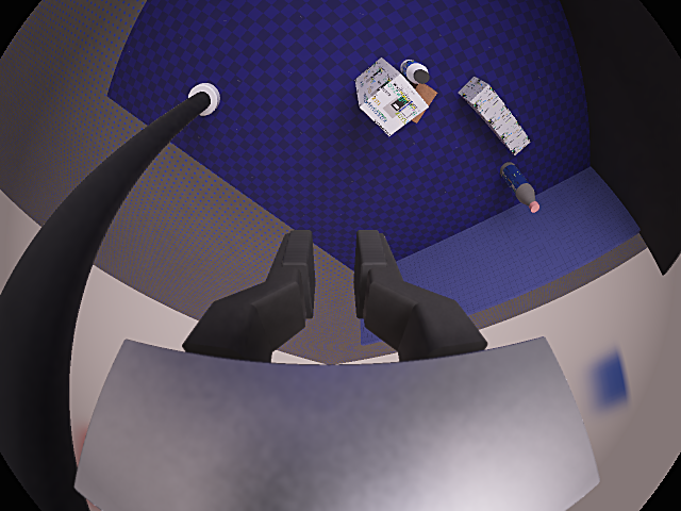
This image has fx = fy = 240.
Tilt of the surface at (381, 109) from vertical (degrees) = 90°
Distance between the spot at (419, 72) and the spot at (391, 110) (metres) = 0.150 m
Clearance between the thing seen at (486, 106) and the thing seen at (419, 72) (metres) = 0.115 m
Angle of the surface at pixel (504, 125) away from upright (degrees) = 90°
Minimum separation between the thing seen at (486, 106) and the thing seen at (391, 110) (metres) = 0.149 m
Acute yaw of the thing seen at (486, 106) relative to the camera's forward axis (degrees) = 59°
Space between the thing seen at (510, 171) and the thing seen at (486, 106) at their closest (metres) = 0.081 m
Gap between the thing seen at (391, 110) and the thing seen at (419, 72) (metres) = 0.010 m
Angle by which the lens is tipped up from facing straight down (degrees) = 53°
